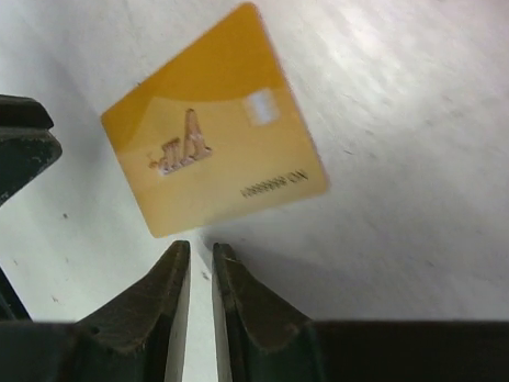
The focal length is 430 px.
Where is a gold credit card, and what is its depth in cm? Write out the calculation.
Pixel: (210, 138)
Endpoints: (176, 58), (242, 214)
Size in pixels = sqrt((242 - 176)^2 + (214 - 58)^2) = 169 px
Actual size: about 5.2 cm
Distance from the camera = focal length * actual size / size in pixels = 430 * 5.2 / 169 = 13.2 cm
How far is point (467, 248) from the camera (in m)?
0.094
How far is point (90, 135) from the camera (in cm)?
17.9
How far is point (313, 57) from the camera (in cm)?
10.3
